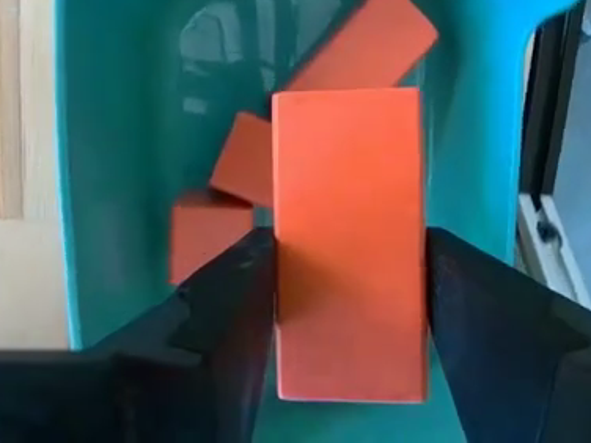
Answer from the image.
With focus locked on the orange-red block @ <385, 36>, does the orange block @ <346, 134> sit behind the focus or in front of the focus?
in front of the focus
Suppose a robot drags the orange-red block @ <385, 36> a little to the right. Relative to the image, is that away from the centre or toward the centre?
away from the centre
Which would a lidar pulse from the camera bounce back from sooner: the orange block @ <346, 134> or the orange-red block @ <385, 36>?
the orange block
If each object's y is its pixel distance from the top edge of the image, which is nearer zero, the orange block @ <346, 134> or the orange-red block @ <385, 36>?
the orange-red block
